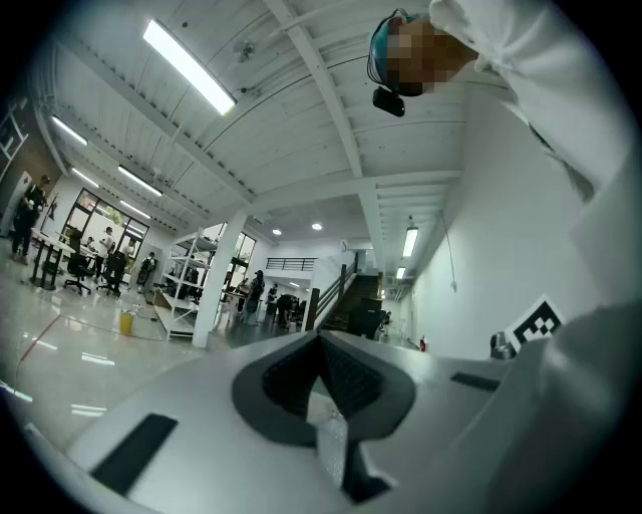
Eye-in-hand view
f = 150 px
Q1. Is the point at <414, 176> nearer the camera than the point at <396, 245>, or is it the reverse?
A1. point at <414, 176>

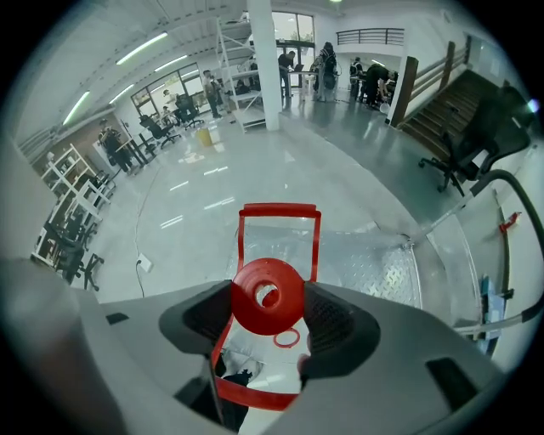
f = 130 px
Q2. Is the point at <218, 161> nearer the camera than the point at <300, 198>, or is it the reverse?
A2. point at <300, 198>

